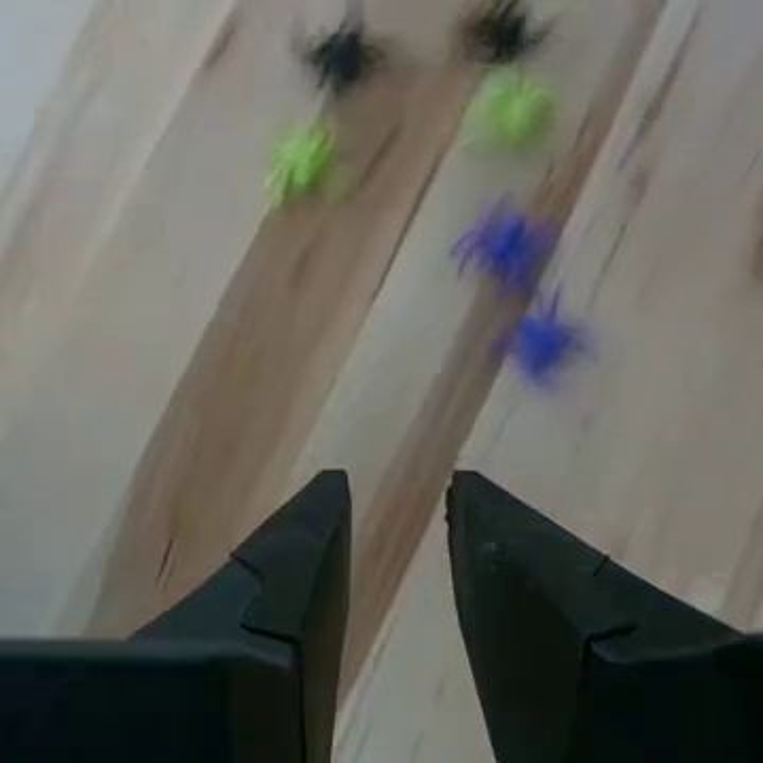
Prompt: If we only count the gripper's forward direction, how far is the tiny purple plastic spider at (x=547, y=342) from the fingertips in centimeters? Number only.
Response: 11.0

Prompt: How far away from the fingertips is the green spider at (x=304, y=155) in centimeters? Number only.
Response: 14.9

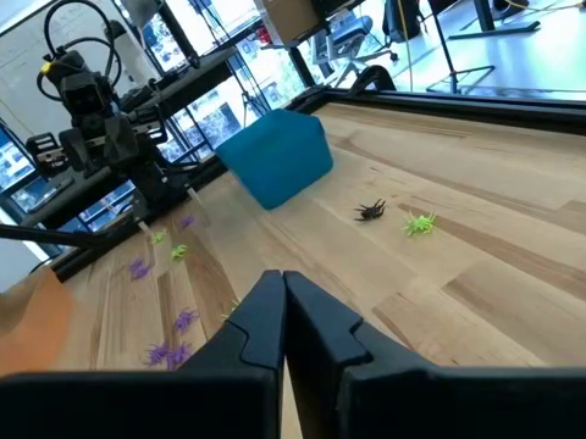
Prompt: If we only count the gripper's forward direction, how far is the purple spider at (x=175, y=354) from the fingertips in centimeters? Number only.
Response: 21.6

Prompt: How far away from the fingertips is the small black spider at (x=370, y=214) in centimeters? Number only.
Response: 30.5

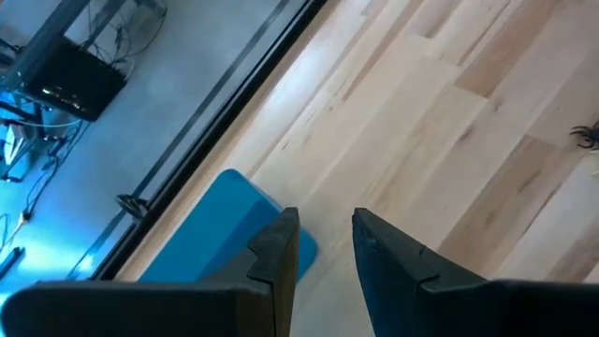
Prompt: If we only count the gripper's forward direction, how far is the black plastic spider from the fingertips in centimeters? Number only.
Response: 14.8

